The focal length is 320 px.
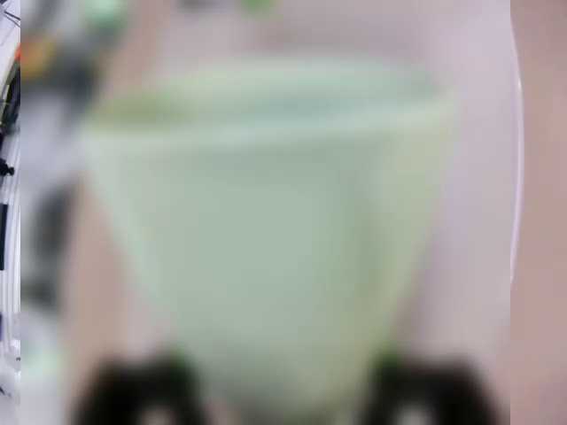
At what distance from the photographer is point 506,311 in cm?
19.0

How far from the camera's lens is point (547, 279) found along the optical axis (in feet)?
0.62

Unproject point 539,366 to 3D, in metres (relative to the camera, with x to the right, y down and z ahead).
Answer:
(0.207, 0.115, 0.182)

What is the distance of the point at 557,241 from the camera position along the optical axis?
0.19 metres

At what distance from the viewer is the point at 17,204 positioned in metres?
0.51

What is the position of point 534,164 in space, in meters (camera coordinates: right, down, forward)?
(0.197, -0.047, 0.196)

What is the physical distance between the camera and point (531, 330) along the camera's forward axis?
188 millimetres

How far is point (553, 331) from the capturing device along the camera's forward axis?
0.597 feet

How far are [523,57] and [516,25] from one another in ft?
0.13

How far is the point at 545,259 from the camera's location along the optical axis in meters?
0.19

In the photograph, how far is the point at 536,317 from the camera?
188 millimetres

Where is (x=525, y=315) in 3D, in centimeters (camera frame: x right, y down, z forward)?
(18.5, 7.0, 19.0)

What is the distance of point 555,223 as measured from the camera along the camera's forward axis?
189 mm
